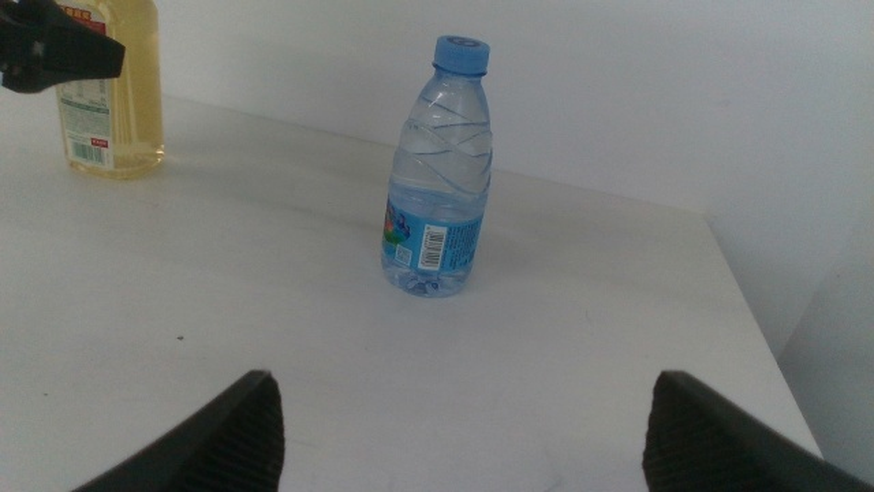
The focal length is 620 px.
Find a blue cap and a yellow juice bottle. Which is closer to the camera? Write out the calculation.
Blue cap: at (459, 52), depth ≈ 35.1 cm
Yellow juice bottle: at (111, 108), depth ≈ 45.1 cm
Depths: 35.1 < 45.1
Answer: blue cap
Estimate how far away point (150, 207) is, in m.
0.463
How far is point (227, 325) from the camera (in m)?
0.360
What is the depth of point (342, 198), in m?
0.528
